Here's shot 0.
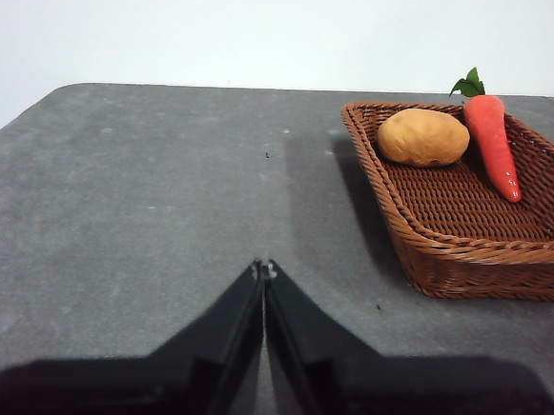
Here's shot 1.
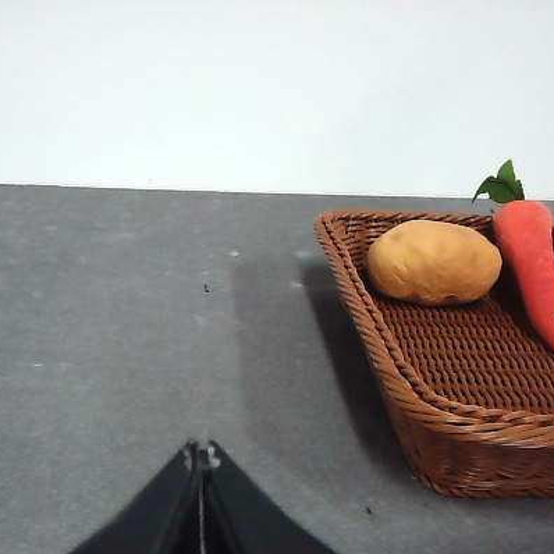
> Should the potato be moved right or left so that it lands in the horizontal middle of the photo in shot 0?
left
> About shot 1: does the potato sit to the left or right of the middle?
right
